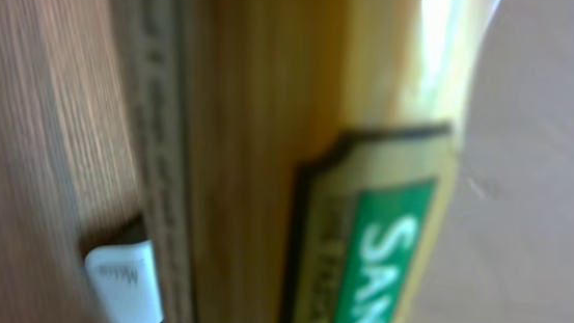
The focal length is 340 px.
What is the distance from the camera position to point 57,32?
7.62 inches

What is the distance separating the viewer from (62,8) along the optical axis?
0.20 meters

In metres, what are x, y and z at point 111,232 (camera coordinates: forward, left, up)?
(0.221, 0.119, -0.048)

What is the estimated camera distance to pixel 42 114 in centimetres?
18.5

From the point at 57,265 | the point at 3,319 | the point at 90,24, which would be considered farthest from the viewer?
the point at 90,24

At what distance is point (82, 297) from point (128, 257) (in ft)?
0.12

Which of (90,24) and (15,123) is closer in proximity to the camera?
(15,123)

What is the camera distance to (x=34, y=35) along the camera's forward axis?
0.18 m

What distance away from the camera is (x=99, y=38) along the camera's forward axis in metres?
0.22

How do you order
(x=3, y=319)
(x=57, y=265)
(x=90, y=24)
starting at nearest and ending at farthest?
1. (x=3, y=319)
2. (x=57, y=265)
3. (x=90, y=24)

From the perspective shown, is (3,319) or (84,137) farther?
(84,137)

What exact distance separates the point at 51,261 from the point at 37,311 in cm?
2.7

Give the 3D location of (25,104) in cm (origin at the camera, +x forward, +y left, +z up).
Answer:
(17.8, 14.6, 3.2)

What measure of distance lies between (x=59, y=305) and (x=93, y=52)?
159 mm

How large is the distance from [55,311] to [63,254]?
1.24 inches

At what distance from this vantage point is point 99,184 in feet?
0.70

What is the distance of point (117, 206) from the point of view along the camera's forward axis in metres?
0.23

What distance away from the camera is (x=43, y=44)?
18.6cm

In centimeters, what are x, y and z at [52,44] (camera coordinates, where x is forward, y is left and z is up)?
(19.1, 14.1, 7.0)

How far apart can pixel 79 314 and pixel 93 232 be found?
50mm

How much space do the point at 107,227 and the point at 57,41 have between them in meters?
0.12

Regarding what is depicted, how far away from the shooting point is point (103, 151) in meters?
0.22

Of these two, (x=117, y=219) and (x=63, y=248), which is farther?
(x=117, y=219)
